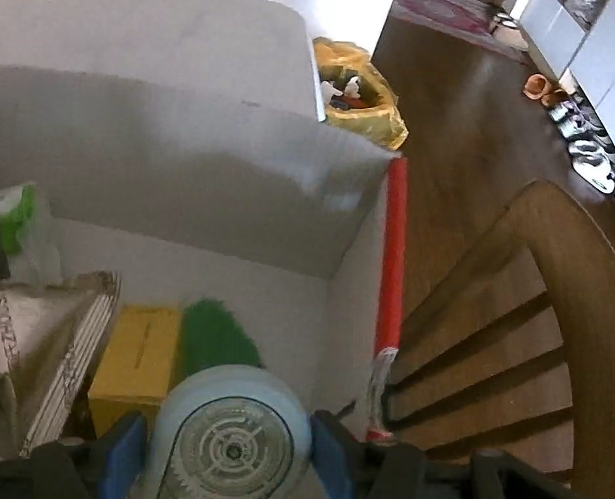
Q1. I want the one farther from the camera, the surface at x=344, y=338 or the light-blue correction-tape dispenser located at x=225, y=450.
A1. the surface at x=344, y=338

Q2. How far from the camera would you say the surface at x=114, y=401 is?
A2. 15.2 centimetres

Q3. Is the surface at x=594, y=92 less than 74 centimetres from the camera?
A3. no

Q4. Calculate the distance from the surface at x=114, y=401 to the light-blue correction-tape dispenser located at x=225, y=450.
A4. 6.0 centimetres

